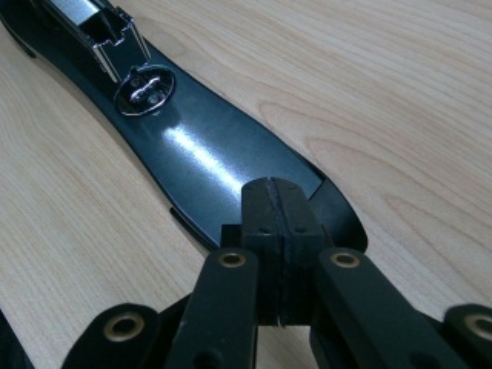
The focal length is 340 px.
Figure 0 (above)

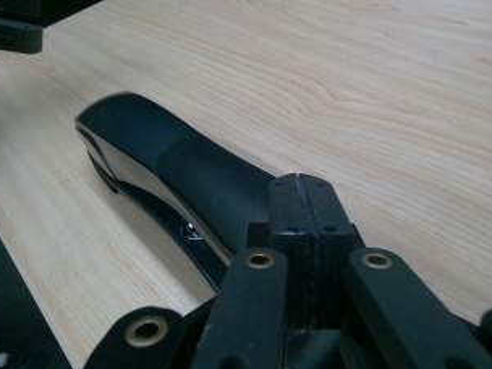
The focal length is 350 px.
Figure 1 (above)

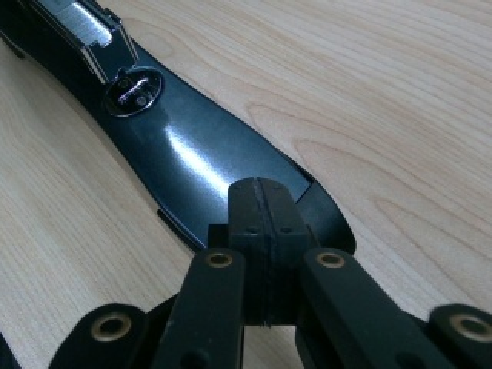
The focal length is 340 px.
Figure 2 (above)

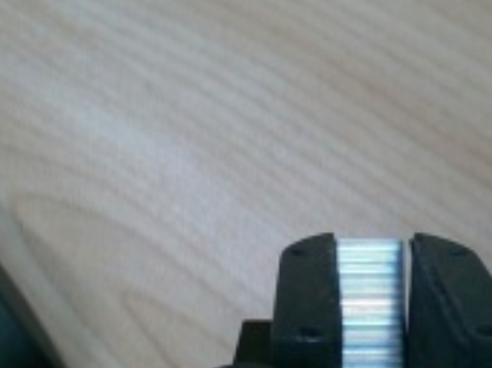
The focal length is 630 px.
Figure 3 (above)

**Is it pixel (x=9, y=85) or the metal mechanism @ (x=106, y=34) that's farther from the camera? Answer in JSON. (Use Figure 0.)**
{"value": "pixel (x=9, y=85)"}

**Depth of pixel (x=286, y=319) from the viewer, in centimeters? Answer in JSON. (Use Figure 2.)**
{"value_cm": 8}

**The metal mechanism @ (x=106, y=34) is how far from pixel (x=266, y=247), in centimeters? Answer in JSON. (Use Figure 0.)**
{"value_cm": 10}

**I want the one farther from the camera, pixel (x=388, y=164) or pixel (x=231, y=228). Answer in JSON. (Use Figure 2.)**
{"value": "pixel (x=388, y=164)"}

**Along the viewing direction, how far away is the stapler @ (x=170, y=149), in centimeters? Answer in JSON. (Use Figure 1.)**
{"value_cm": 19}

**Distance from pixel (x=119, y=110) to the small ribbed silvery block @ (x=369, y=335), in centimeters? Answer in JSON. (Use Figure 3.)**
{"value_cm": 10}

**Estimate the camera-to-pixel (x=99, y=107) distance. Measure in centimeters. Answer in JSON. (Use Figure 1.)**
{"value_cm": 22}

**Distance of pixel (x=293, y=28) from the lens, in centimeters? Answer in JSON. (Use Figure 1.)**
{"value_cm": 38}

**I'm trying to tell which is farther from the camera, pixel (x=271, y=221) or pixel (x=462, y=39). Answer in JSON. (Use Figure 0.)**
{"value": "pixel (x=462, y=39)"}

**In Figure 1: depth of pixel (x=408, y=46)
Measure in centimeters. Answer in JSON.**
{"value_cm": 31}

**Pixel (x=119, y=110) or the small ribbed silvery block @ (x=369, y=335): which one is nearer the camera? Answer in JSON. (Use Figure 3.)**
{"value": "small ribbed silvery block @ (x=369, y=335)"}

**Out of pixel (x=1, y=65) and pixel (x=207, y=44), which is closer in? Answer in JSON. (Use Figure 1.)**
{"value": "pixel (x=207, y=44)"}

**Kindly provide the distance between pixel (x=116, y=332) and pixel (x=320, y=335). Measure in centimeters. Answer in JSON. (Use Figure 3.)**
{"value_cm": 8}

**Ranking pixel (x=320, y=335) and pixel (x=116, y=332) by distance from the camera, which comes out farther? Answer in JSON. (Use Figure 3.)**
{"value": "pixel (x=116, y=332)"}

